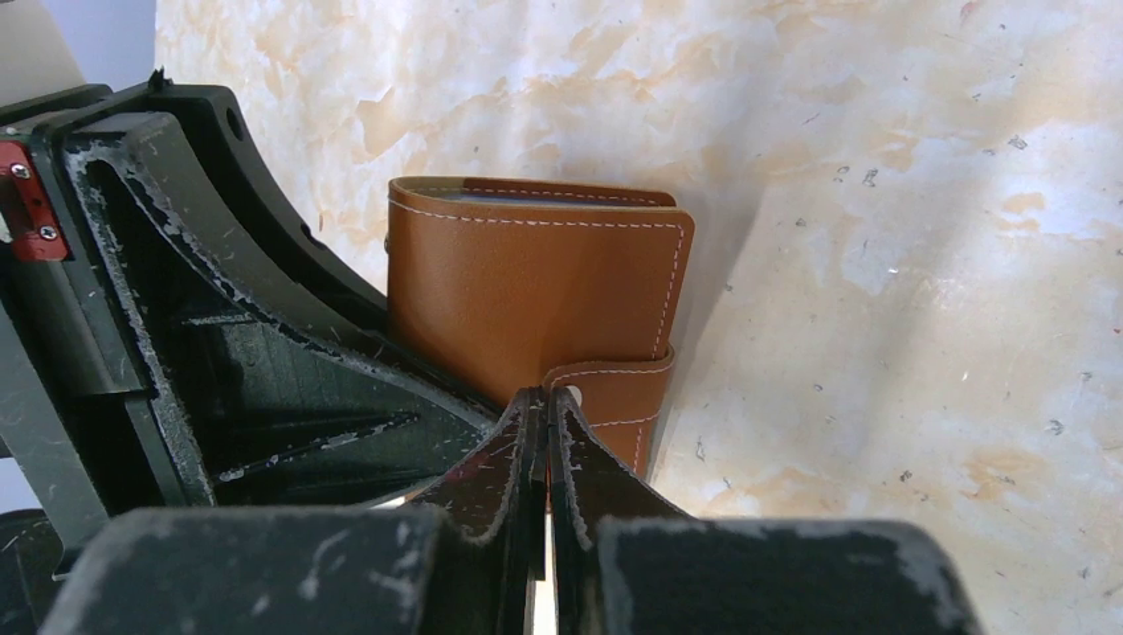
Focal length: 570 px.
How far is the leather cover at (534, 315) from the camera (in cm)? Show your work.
Actual span: about 7.3 cm
Opposite edges: (389, 293), (667, 336)
Span in pixels = sqrt((667 - 389)^2 + (336 - 293)^2) = 281 px
Depth = focal length * actual span / span in pixels = 570 * 7.3 / 281 = 14.8 cm
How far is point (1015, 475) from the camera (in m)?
0.125
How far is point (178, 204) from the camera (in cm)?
10.3
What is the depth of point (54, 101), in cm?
11.1
